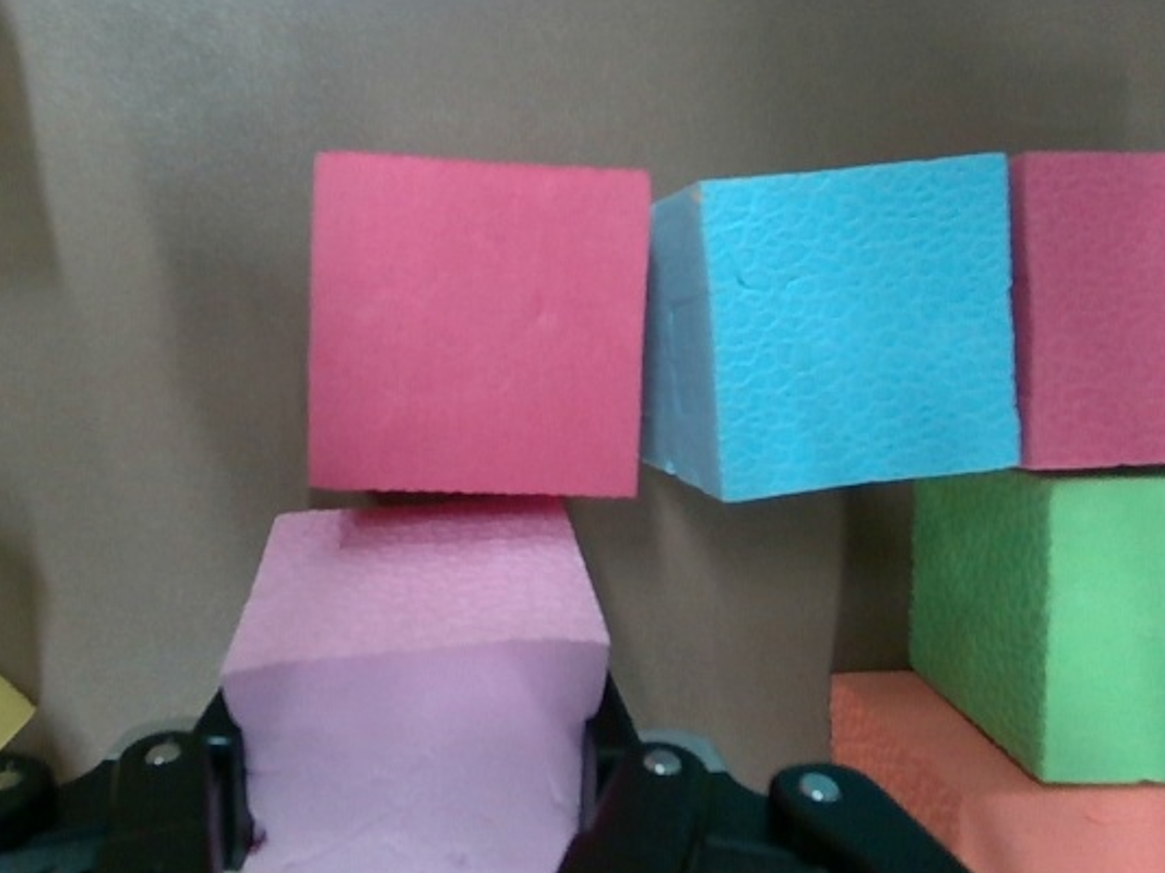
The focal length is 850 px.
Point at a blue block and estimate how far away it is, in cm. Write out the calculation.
Position in the image: (832, 325)
Edges: (812, 175), (841, 483)
Span in the image = √((841 - 812)² + (483 - 175)²) = 309 px
Physical span ≈ 5.6 cm
Distance from the camera = focal length · physical span / span in the image = 850 · 5.6 / 309 = 15.4 cm
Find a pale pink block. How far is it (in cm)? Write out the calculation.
Position in the image: (417, 662)
Edges: (227, 702), (597, 702)
Span in the image = 597 - 227 = 370 px
Physical span ≈ 5.5 cm
Distance from the camera = focal length · physical span / span in the image = 850 · 5.5 / 370 = 12.6 cm
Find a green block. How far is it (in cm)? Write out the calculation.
Position in the image: (1041, 571)
Edges: (1039, 477), (1039, 778)
Span in the image = 778 - 477 = 301 px
Physical span ≈ 5.9 cm
Distance from the camera = focal length · physical span / span in the image = 850 · 5.9 / 301 = 16.7 cm
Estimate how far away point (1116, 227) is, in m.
0.15
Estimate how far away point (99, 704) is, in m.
0.21
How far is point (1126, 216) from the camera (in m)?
0.15
